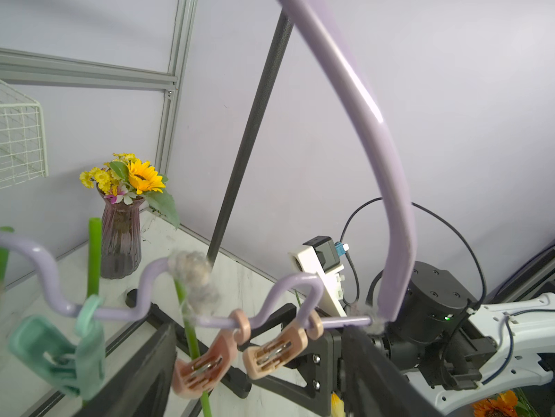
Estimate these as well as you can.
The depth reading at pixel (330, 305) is 23.2 centimeters.
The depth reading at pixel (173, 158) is 73.5 centimeters.
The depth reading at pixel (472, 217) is 60.1 centimeters.
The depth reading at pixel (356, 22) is 50.7 centimeters.
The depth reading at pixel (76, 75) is 38.2 centimeters.
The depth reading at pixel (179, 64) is 60.4 centimeters.
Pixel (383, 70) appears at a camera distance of 52.8 centimeters.
